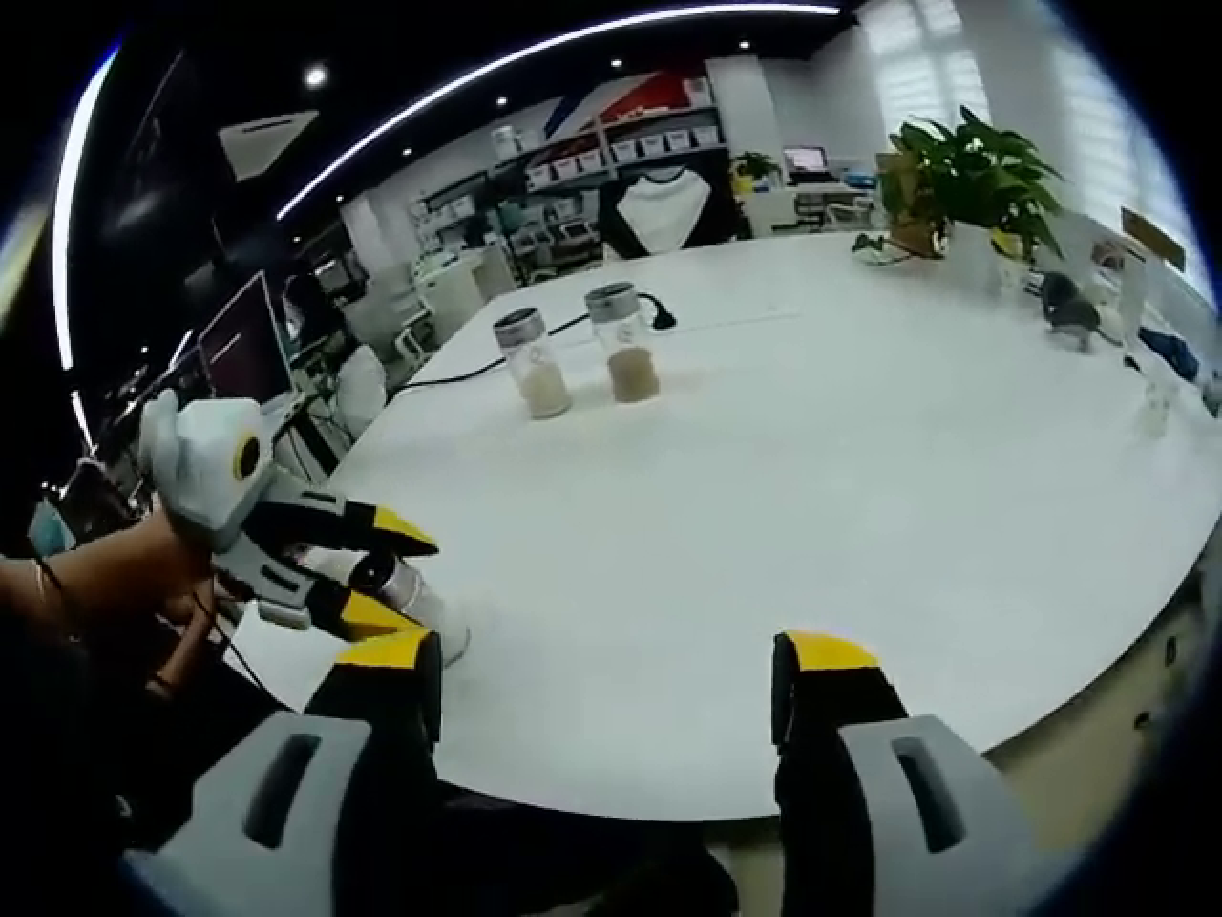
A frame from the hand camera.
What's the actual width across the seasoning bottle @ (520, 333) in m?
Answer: 0.05 m
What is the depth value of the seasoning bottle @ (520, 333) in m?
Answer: 0.40 m
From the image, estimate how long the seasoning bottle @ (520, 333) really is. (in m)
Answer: 0.13 m
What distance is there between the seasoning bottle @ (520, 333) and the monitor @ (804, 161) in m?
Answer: 3.19 m
